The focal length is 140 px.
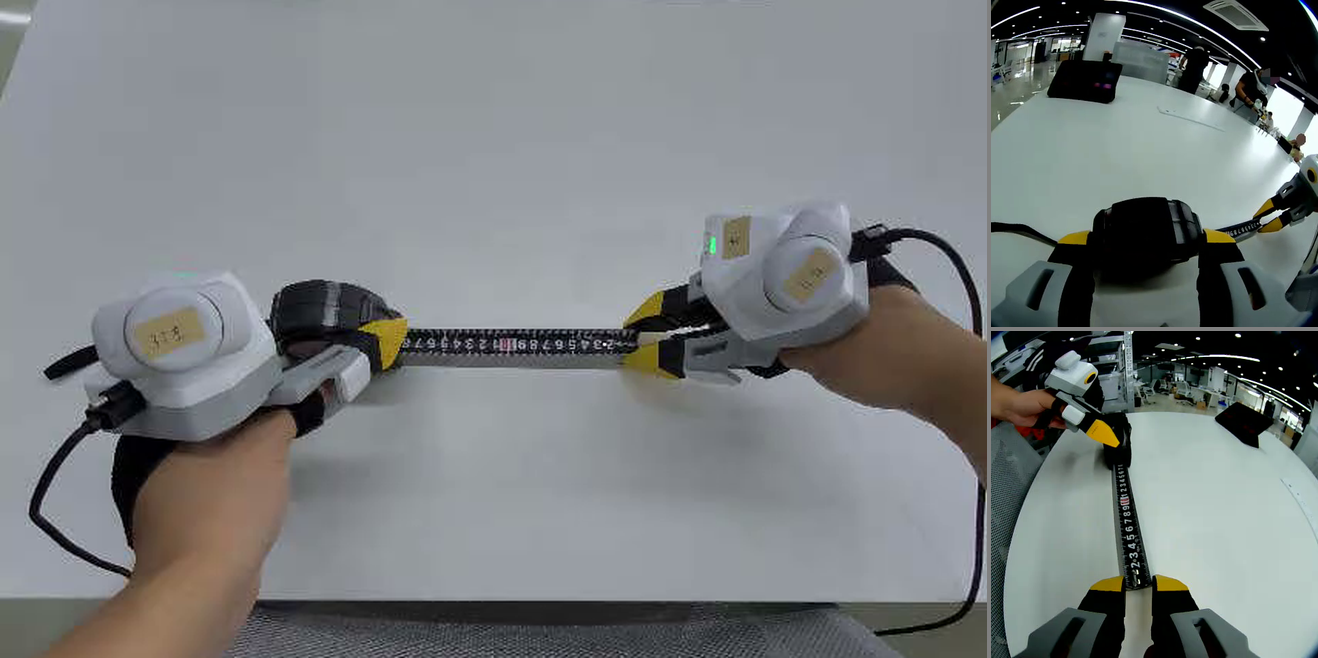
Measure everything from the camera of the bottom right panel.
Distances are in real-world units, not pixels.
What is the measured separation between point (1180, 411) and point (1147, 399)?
130.8 centimetres

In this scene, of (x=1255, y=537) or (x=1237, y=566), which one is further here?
(x=1255, y=537)

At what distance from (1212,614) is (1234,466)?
0.289m

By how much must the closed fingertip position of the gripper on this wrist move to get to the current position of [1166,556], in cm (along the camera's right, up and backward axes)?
(2.3, 0.4, -2.3)

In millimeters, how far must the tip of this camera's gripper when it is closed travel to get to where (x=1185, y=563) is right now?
47

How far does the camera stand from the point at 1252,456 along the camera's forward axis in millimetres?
320

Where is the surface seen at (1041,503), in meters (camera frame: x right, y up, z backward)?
(-0.183, -0.012, -0.183)

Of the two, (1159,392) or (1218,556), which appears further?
(1159,392)

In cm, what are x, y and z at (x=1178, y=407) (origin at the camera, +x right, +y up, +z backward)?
(65.7, 224.6, -321.9)

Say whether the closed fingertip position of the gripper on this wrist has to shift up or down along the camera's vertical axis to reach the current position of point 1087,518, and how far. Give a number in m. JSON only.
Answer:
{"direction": "up", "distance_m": 0.039}

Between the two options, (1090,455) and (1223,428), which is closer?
(1090,455)

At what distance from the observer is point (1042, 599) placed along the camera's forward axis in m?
0.087

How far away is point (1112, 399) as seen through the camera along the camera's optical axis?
3.546 feet

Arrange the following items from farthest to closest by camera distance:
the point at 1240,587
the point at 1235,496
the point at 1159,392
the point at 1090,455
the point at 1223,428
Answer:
the point at 1159,392
the point at 1223,428
the point at 1090,455
the point at 1235,496
the point at 1240,587

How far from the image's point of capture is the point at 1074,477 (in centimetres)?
22.9

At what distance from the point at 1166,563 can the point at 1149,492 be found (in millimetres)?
103

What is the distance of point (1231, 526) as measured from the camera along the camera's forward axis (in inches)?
6.70

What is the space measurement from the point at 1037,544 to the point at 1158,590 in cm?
16.4

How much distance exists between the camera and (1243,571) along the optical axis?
0.417 feet

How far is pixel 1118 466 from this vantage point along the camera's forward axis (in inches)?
9.13

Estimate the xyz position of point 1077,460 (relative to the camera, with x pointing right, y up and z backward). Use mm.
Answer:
(-158, 73, -266)

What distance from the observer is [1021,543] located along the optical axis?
0.129 metres

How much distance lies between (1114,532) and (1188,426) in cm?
39.5

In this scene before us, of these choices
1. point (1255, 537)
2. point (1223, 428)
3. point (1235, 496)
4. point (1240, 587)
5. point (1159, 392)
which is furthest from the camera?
point (1159, 392)

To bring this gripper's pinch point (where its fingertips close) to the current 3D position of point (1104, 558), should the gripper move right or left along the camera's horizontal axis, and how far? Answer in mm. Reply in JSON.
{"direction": "left", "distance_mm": 44}

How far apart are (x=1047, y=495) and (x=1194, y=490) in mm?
244

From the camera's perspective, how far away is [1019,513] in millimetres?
181
